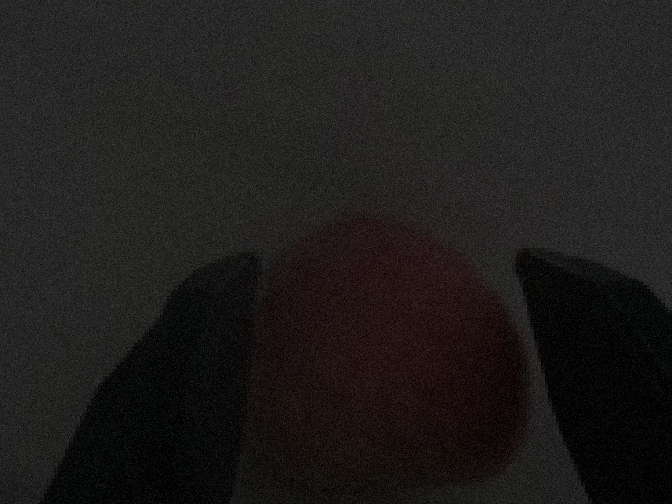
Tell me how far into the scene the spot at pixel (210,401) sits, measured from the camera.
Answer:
approximately 2.6 in
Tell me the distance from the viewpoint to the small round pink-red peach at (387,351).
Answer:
approximately 3.4 in
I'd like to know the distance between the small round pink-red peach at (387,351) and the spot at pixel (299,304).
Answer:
approximately 0.7 in
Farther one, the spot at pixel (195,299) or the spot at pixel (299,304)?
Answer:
the spot at pixel (299,304)
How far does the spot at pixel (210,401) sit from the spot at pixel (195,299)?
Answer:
approximately 0.5 in
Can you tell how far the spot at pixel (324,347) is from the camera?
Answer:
approximately 3.5 in
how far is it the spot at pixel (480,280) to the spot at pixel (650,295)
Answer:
approximately 1.0 in
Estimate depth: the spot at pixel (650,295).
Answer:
approximately 2.8 in
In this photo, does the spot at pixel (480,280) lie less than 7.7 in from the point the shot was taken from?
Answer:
yes
